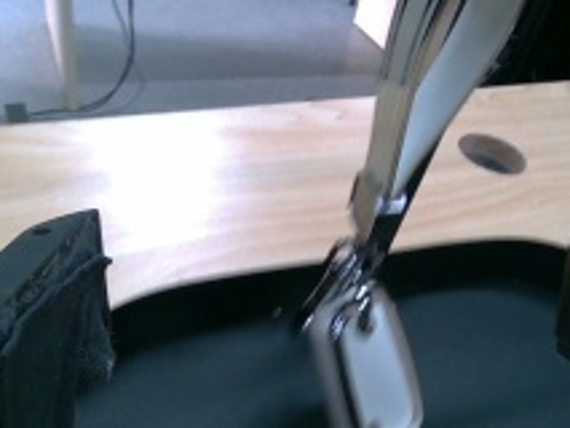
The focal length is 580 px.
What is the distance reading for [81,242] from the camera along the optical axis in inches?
3.49

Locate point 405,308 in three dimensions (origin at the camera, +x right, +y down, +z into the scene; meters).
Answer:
(0.058, 0.046, 0.278)

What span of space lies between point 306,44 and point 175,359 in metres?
1.999

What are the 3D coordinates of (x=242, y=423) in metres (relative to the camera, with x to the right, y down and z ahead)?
(-0.016, 0.081, 0.220)

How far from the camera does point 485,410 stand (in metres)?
0.243

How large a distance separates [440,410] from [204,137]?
21.5 centimetres

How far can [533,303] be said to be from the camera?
0.964 feet

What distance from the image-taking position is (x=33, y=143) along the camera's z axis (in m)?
0.333

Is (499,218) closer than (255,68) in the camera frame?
Yes

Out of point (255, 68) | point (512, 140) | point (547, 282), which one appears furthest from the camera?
point (255, 68)

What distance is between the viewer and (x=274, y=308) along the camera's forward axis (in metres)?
0.257

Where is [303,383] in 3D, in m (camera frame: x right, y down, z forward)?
(0.008, 0.071, 0.238)

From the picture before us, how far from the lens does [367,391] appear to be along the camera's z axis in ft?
0.643

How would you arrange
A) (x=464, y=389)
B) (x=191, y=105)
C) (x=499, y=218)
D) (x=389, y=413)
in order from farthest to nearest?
1. (x=191, y=105)
2. (x=499, y=218)
3. (x=464, y=389)
4. (x=389, y=413)

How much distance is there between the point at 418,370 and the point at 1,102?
1600 millimetres

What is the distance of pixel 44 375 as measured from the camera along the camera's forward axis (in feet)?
0.247

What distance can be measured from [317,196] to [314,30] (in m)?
1.993

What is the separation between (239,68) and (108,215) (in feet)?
5.426

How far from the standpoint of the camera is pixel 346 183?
0.353 metres

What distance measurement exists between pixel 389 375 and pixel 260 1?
2.328 meters

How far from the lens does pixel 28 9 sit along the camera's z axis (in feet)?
6.612

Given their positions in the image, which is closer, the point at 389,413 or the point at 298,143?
the point at 389,413
